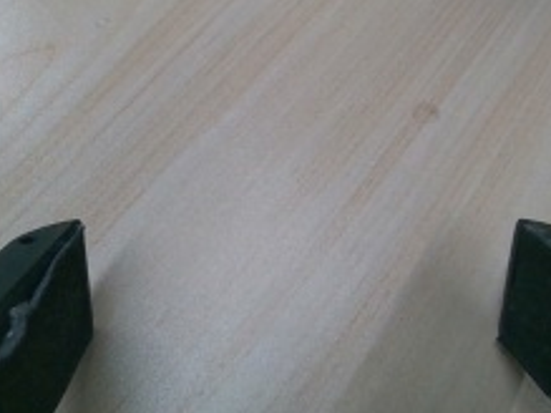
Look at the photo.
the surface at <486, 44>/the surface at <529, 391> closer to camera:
surface at <529, 391>
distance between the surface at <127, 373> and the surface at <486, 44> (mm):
122
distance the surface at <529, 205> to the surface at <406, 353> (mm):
46
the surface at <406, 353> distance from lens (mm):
107
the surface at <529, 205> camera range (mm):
125
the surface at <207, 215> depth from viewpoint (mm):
120
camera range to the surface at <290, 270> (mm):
115
